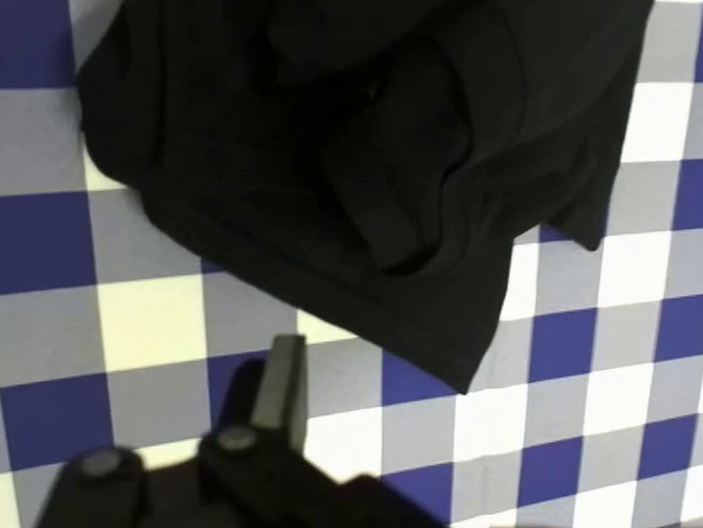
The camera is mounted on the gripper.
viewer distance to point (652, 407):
46.3 centimetres
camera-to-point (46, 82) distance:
28.7 centimetres
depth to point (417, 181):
28.5 centimetres
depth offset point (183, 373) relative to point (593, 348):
-9.0 centimetres
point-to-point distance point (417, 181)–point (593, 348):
20.3 centimetres
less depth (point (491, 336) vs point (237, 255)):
Point (237, 255)
